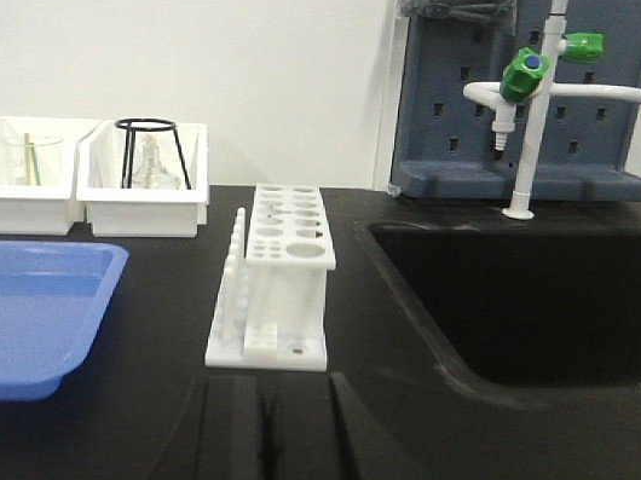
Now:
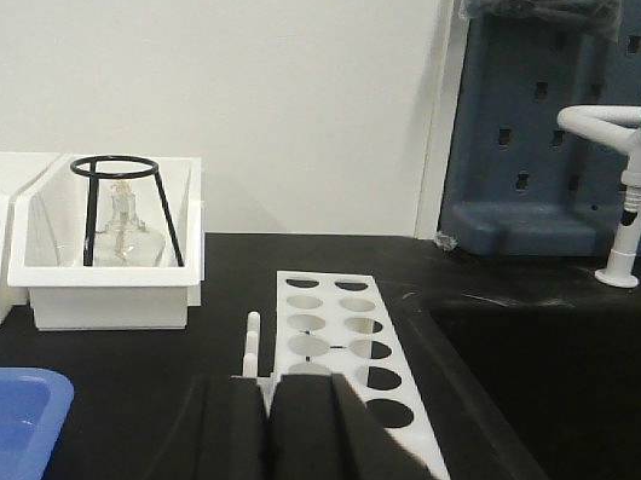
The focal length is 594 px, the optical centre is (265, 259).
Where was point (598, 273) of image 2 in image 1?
[504, 210]
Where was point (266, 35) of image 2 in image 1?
[255, 31]
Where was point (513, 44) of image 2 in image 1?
[441, 38]
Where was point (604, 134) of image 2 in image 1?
[488, 100]
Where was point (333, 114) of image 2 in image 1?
[307, 92]
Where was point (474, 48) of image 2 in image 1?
[412, 41]
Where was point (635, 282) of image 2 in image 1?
[531, 215]
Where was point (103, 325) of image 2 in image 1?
[138, 233]
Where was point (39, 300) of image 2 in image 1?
[95, 213]
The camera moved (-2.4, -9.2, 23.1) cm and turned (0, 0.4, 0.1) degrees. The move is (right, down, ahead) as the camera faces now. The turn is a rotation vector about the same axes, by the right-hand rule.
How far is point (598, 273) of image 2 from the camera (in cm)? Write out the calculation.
In image 1: (504, 210)
Lens distortion: small
Corrected for the turn = (504, 210) rotated by (0, -0.4, -0.1) degrees = (499, 210)
Parallax in x = 499 − 598 = -99 px
Pixels from centre = 499 − 265 = 234 px
Depth = (focal length × move right − pixels from centre × move ahead) ÷ parallax = (594 × (-2.4) − 234 × 23.1) ÷ (-99) = (-1425.6 − 5405.4) ÷ (-99) = -6831 ÷ (-99) = 69.0 cm
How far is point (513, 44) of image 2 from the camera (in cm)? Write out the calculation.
In image 1: (441, 38)
Lens distortion: small
Corrected for the turn = (441, 38) rotated by (0, -0.4, -0.1) degrees = (436, 38)
Parallax in x = 436 − 513 = -77 px
Pixels from centre = 436 − 265 = 171 px
Depth = (focal length × move right − pixels from centre × move ahead) ÷ parallax = (594 × (-2.4) − 171 × 23.1) ÷ (-77) = (-1425.6 − 3950.1) ÷ (-77) = -5375.7 ÷ (-77) = 69.8 cm
